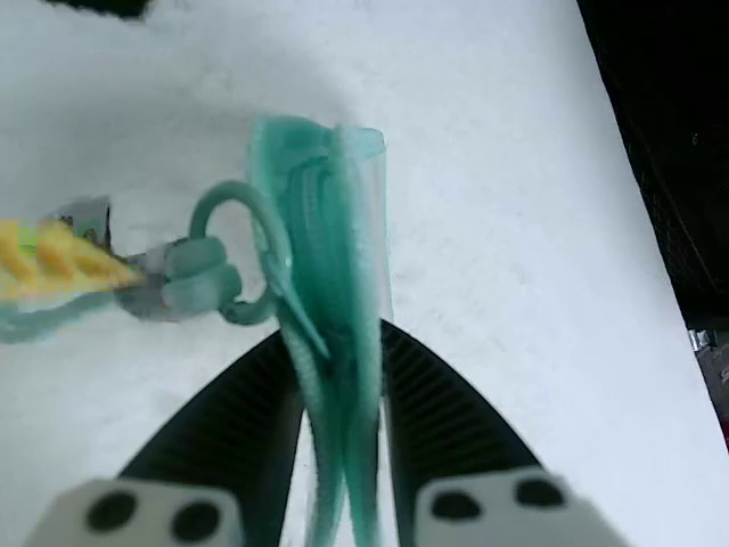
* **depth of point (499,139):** 16.0in
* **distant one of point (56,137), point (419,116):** point (419,116)
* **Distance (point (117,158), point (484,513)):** 10.6in
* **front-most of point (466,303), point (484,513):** point (484,513)
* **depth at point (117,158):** 10.8in
